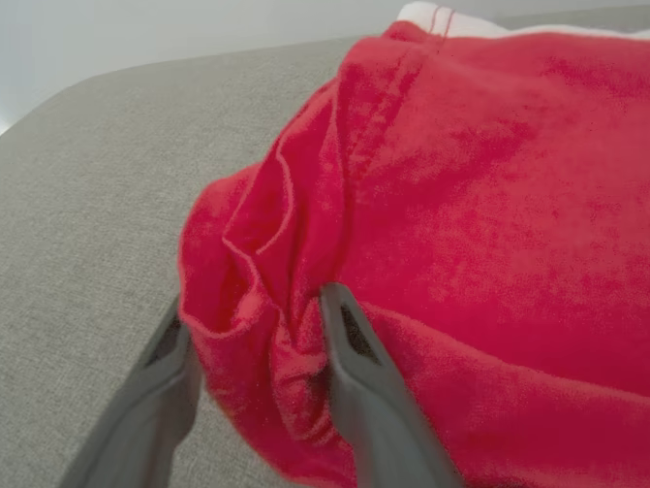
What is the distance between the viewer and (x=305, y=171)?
135 millimetres

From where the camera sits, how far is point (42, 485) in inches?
6.10

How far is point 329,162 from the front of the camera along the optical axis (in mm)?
135

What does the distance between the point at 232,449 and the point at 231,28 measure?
1.831 feet

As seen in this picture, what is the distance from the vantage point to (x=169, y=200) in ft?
0.85

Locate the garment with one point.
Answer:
[580, 219]

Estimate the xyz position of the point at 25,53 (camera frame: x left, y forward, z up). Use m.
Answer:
(0.508, 0.777, 0.325)

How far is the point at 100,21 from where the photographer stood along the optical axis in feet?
2.17

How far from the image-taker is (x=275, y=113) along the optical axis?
28.9 centimetres

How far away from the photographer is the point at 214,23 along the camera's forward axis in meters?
0.59

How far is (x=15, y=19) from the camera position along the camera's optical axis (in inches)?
28.56

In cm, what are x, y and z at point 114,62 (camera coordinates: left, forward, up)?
(31.7, 70.4, 27.3)
